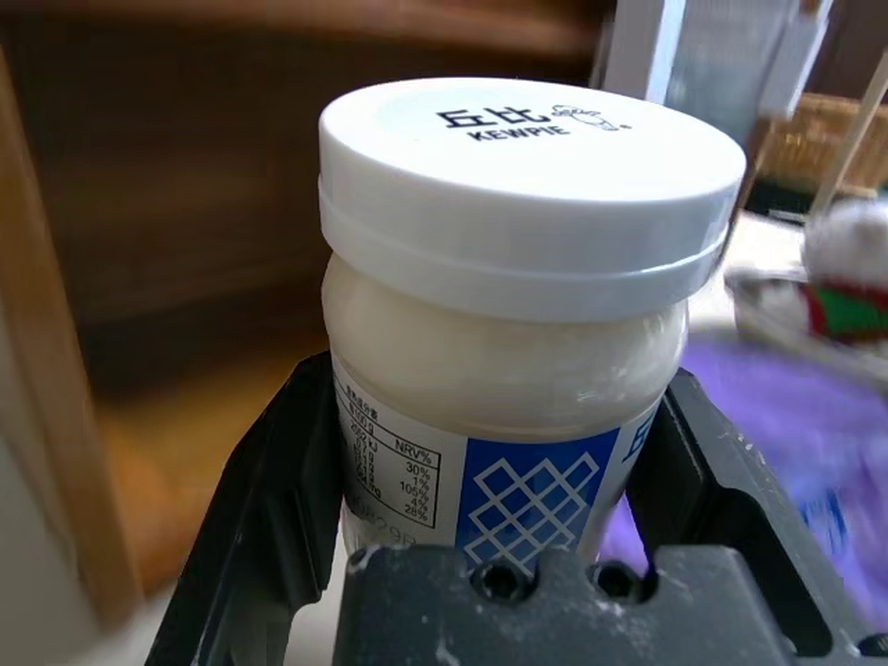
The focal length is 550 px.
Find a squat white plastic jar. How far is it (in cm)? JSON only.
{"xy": [525, 229], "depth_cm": 5.3}
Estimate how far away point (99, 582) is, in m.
0.158
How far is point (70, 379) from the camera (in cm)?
12.4
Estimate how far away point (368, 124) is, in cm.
6.6
